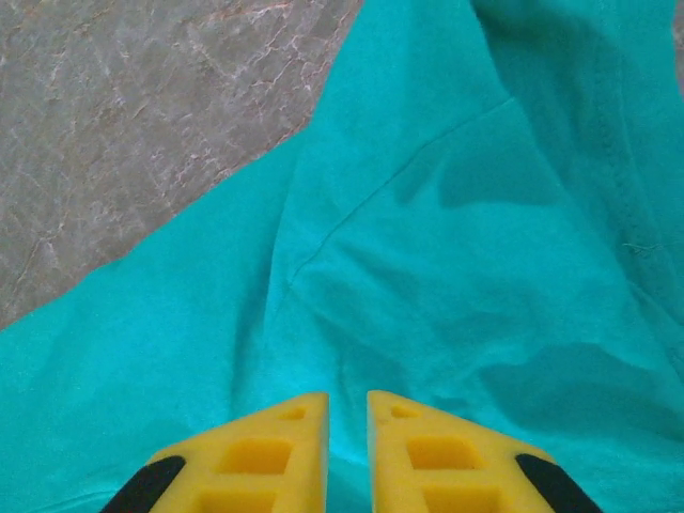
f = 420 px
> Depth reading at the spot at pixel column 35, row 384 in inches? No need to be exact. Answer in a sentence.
The camera is 8 inches from the spot at pixel column 35, row 384.
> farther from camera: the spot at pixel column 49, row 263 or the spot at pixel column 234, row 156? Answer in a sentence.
The spot at pixel column 49, row 263 is the more distant one.
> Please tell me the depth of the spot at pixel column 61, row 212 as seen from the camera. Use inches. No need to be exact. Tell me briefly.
8 inches.
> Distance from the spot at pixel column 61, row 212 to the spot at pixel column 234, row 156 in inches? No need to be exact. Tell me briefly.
Best guess: 4 inches.
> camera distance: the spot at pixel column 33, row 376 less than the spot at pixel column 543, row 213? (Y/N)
N
